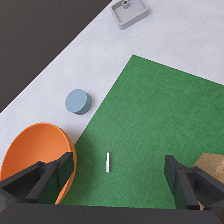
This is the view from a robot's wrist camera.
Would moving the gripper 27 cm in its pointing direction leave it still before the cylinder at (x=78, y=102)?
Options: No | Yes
No
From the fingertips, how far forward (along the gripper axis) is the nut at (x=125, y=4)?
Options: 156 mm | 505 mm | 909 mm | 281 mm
281 mm
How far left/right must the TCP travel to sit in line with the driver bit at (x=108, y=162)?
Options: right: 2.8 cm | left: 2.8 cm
left: 2.8 cm
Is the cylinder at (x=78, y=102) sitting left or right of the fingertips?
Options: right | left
left
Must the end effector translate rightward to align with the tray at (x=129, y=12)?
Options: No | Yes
Yes
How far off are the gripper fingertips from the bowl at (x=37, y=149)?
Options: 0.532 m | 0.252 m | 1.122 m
0.252 m
